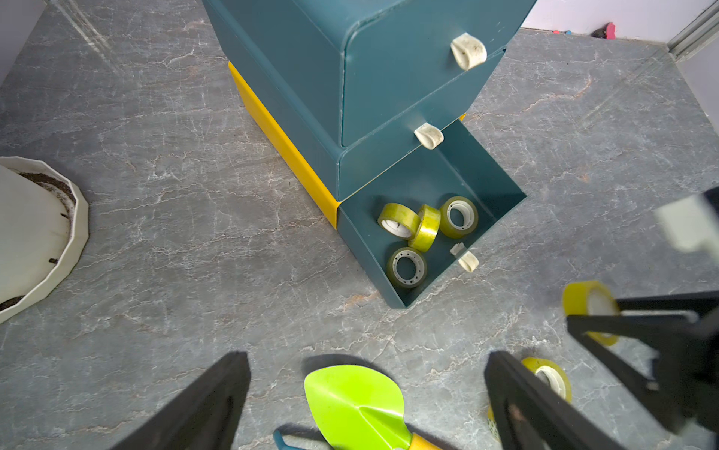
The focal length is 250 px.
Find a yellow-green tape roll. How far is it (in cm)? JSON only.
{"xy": [430, 216], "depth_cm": 27.2}
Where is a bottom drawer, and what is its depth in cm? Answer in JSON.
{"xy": [455, 169], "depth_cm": 34.5}
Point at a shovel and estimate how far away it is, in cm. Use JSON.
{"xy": [355, 400], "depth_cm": 24.3}
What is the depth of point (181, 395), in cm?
7.3
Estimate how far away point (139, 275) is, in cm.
26.4
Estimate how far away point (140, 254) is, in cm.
27.1
